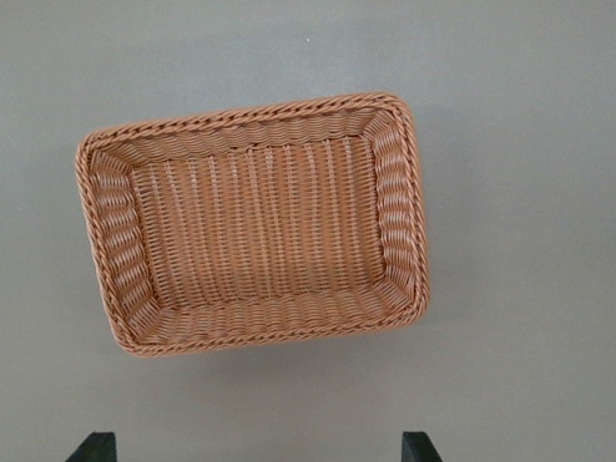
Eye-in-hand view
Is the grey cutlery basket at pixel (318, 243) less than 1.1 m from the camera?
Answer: There isn't a grey cutlery basket in this view.
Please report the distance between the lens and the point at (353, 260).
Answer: The image puts the point at (353, 260) at a depth of 0.560 m.
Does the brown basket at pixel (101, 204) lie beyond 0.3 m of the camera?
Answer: yes
